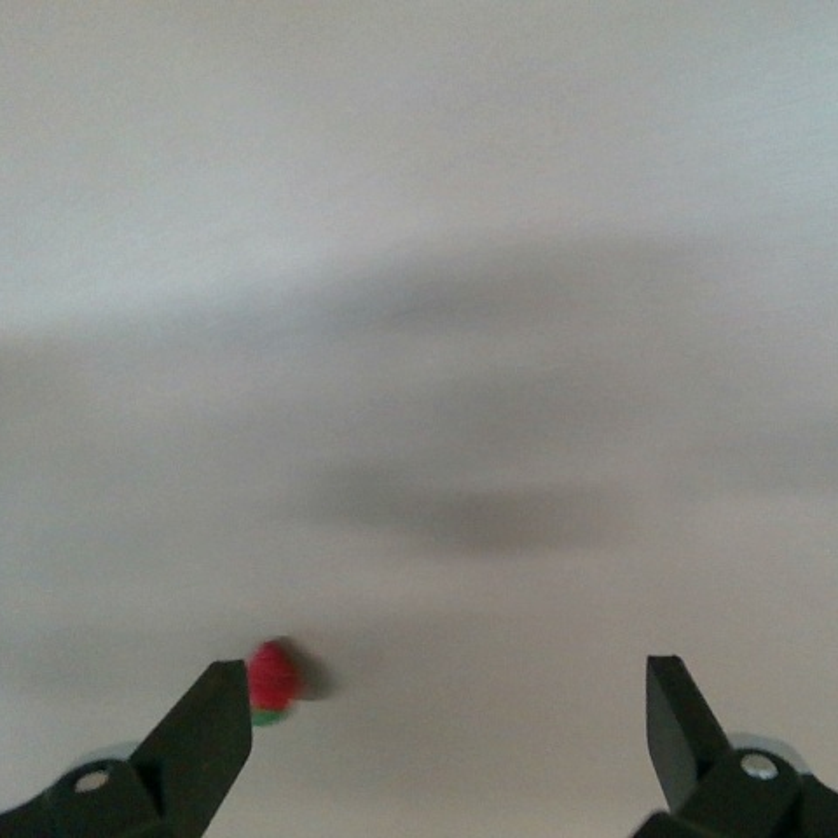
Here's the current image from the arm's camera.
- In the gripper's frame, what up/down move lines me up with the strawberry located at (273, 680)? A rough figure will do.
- down by 9 cm
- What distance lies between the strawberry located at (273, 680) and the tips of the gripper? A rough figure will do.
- 21 cm
